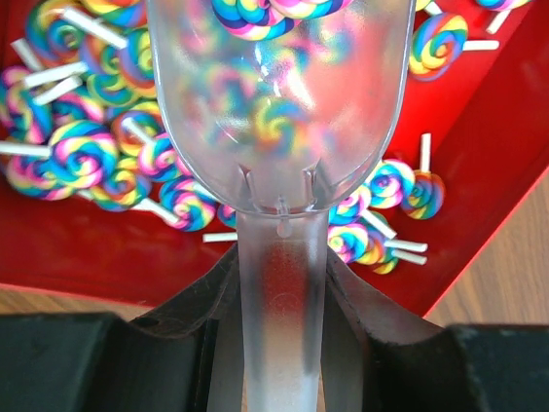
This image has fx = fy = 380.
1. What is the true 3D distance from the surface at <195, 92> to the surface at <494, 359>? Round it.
8 cm
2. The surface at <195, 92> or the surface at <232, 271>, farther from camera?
the surface at <232, 271>
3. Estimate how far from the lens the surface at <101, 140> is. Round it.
15 cm
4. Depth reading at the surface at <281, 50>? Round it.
9 cm
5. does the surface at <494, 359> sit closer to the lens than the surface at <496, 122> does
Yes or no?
yes
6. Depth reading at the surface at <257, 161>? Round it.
9 cm
